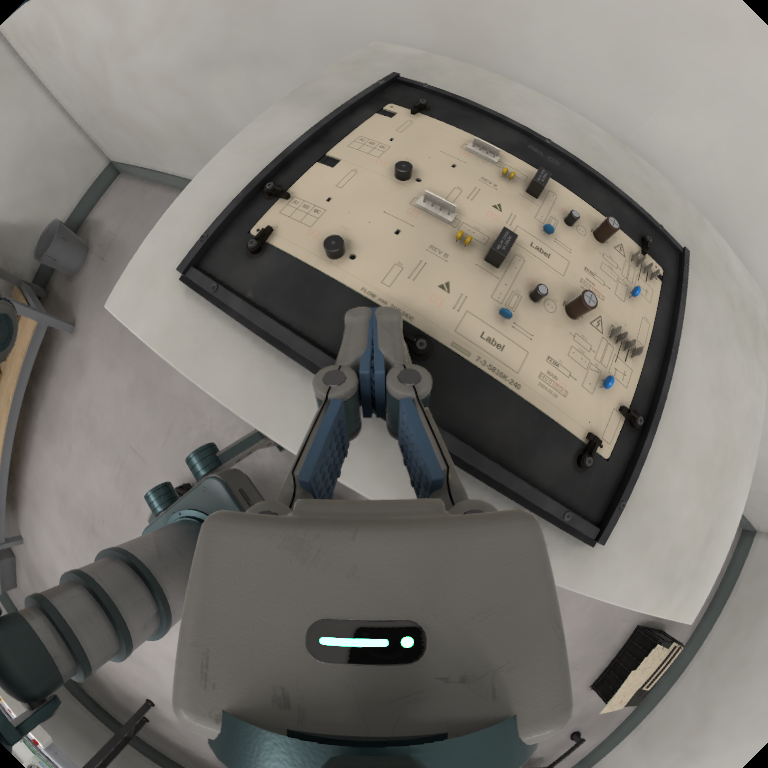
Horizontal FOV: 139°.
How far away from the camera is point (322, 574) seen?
0.05 meters

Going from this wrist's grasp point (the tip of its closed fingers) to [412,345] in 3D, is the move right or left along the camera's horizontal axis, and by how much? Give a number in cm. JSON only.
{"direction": "right", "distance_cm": 1.9}

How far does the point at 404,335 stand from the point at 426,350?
0.045ft

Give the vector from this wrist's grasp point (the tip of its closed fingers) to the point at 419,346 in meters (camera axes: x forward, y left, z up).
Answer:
(0.025, -0.022, 0.003)

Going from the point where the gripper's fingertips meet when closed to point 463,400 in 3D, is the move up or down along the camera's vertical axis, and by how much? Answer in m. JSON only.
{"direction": "down", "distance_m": 0.025}

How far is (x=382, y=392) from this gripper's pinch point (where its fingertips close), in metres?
0.03

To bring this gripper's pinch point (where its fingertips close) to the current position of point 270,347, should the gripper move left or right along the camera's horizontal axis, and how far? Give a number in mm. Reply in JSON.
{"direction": "left", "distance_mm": 62}

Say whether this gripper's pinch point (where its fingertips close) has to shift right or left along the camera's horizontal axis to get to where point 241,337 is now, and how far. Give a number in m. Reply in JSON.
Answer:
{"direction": "left", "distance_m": 0.082}

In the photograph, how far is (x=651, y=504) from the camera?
164mm

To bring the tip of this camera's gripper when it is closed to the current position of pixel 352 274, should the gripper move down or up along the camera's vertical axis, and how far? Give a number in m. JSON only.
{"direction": "up", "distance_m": 0.047}

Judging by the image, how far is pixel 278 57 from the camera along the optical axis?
329 millimetres

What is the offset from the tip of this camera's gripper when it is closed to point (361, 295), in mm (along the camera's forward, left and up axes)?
(36, 8, 33)

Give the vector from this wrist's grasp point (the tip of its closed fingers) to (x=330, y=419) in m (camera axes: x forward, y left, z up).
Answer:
(-0.045, 0.011, -0.026)

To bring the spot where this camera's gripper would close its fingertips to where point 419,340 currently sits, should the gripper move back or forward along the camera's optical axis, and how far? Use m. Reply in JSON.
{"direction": "forward", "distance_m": 0.025}

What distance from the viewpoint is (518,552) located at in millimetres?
48

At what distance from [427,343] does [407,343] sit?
0.41 inches

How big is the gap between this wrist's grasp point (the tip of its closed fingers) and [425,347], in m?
0.04

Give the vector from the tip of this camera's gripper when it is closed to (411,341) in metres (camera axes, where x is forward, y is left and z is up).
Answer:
(0.027, -0.019, 0.006)

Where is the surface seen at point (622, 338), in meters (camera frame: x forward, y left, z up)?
(0.163, -0.154, 0.029)
